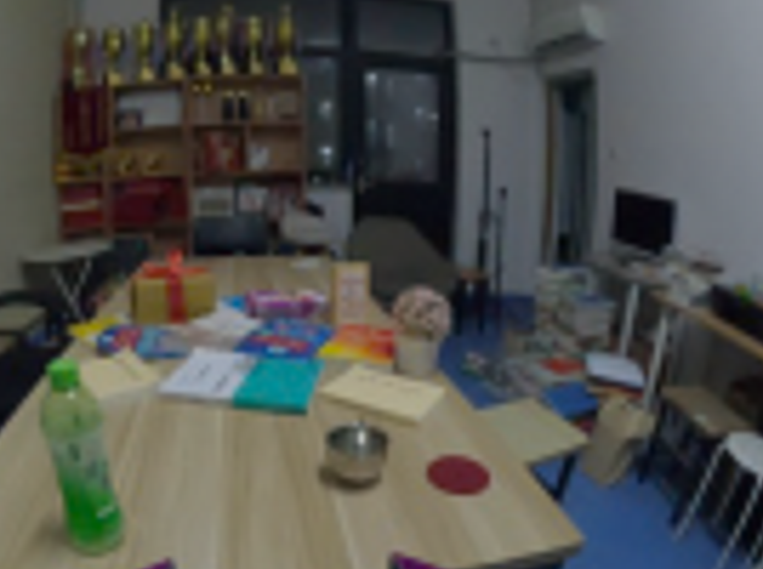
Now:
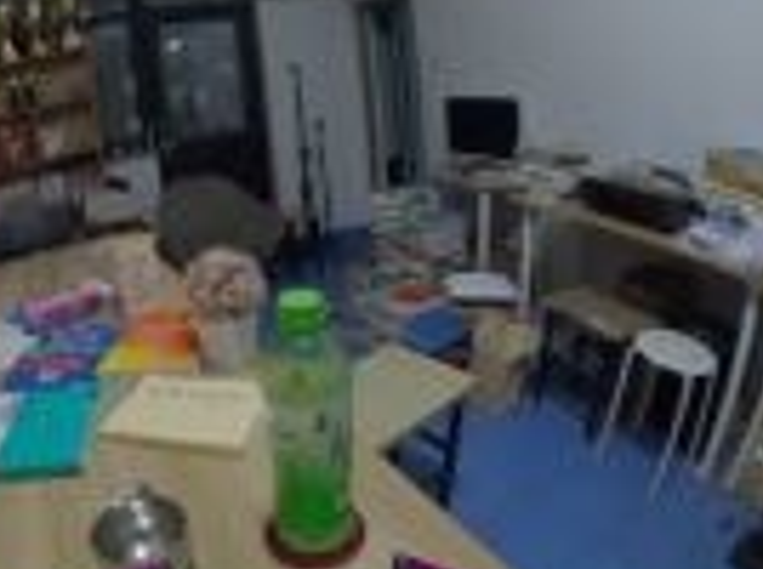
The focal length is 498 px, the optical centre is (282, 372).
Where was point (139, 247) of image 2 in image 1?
[356, 272]
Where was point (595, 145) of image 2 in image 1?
[729, 257]
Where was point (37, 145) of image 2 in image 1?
[244, 156]
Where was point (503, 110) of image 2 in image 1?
[662, 210]
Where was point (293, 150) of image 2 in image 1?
[475, 211]
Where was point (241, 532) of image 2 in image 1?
[412, 465]
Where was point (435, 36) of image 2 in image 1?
[613, 128]
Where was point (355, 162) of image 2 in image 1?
[529, 232]
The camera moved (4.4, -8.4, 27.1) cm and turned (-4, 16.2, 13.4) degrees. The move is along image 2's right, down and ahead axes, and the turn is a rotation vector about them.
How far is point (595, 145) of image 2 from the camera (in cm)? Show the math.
In image 1: (729, 257)
Lens distortion: too large to triangulate
Estimated depth ≈ 169.7 cm
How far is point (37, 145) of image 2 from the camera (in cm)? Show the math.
In image 1: (244, 156)
Lens distortion: too large to triangulate
Estimated depth ≈ 263.2 cm
